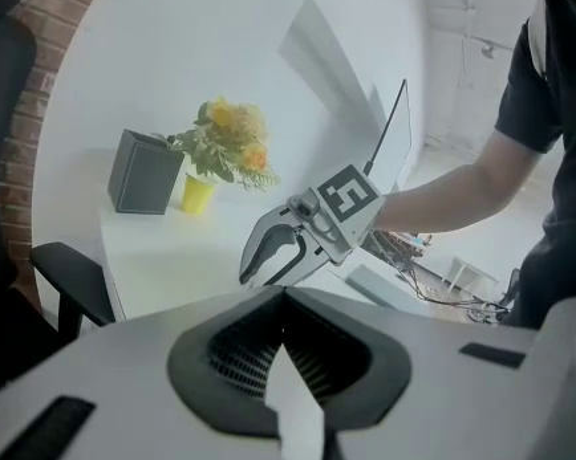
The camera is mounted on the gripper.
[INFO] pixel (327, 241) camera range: 25.0 cm
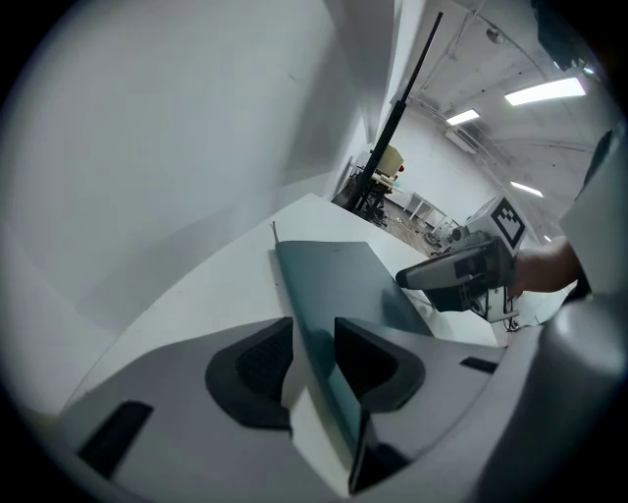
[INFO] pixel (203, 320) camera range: 10.0 cm
